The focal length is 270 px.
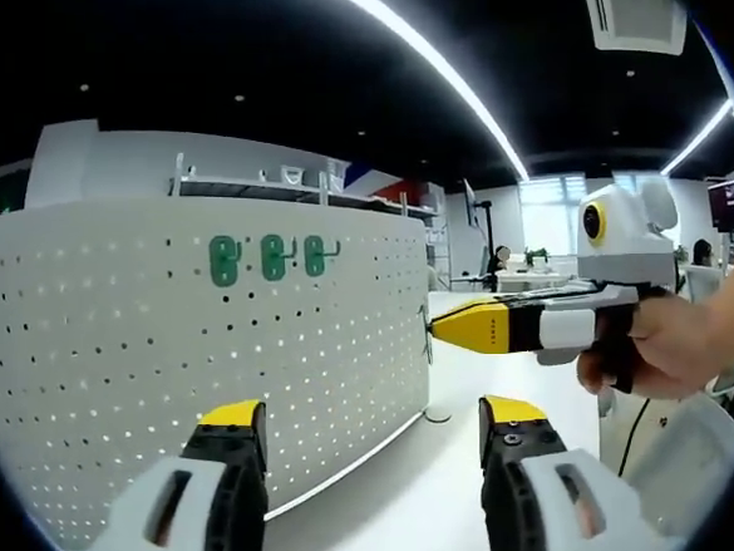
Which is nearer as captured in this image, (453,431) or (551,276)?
(453,431)

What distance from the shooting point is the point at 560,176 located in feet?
14.425

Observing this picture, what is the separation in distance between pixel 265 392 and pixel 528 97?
12.207 ft

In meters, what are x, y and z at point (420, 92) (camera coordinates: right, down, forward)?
(0.583, -2.011, 2.368)

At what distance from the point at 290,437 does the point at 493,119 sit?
3.439m

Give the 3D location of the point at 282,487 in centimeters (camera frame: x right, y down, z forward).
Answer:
(-10.3, 25.7, 23.4)

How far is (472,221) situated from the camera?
198.4cm

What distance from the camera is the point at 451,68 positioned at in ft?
5.494

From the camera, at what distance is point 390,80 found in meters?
2.152

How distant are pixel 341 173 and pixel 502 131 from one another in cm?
221.1

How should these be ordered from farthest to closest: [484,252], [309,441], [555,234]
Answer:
[555,234], [484,252], [309,441]

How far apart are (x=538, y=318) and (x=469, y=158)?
4.776 m

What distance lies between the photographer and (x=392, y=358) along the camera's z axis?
0.388 meters

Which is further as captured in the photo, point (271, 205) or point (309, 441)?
point (309, 441)

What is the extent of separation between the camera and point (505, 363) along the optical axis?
2.090ft

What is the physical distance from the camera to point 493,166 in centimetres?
430.4

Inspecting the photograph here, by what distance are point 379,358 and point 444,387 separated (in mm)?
294

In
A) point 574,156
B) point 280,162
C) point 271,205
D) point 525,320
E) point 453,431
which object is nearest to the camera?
point 525,320

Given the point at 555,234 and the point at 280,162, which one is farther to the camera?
the point at 555,234

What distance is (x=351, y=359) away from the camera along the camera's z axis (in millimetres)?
326

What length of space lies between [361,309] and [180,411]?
0.804ft

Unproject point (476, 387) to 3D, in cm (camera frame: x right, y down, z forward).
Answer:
(25.3, 25.9, 54.2)

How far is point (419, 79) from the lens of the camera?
2.151 meters
